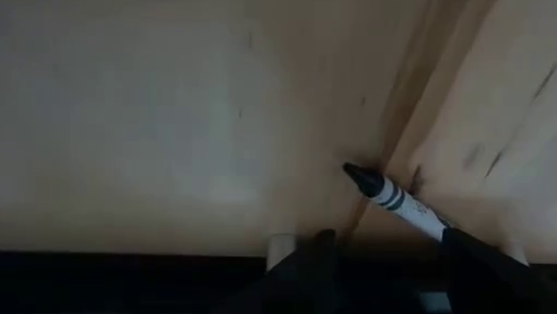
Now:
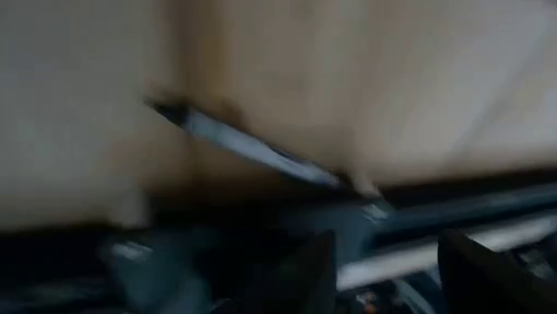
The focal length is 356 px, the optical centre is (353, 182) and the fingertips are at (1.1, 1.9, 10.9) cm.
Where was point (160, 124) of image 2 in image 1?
[341, 182]
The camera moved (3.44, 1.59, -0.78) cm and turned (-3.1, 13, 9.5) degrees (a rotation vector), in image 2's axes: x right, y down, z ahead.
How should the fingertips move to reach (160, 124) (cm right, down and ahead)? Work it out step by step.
In image 1: (341, 182)
Lens distortion: small
Corrected for the turn = (341, 182) rotated by (3.1, -13, -9.5) degrees = (257, 171)
Disparity in x = 257 - 160 = 97 px
Pixels from centre = 257 - 353 = -96 px
Depth = (focal length * move right - pixels from centre * move ahead) / disparity = (356 * 3.44 - (-96) * (-0.78)) / 97 = (1224.64 - 74.88) / 97 = 1149.76 / 97 = 11.9 cm
Right of the camera = (x - centre x) * depth / focal length = (160 - 353) * 11.9 / 356 = -6.5 cm
Down from the camera = (y - centre y) * depth / focal length = (124 - 182) * 11.9 / 356 = -1.9 cm
Offset = (right, down, depth) - fingertips = (-6.5, -1.9, 11.9) - (1.1, 1.9, 10.9) = (-7.6, -3.8, 1.0) cm
Is that point where the fingertips would close? no
